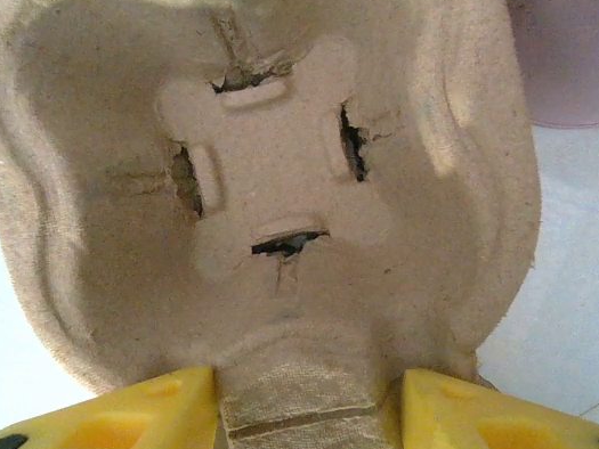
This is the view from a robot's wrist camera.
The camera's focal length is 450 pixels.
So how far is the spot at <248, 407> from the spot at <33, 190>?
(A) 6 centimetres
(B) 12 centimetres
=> A
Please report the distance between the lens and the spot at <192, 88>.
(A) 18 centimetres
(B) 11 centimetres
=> B
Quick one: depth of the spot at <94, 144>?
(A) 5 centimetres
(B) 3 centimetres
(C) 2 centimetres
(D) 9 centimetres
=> D
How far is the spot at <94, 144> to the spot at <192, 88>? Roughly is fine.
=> 3 centimetres.
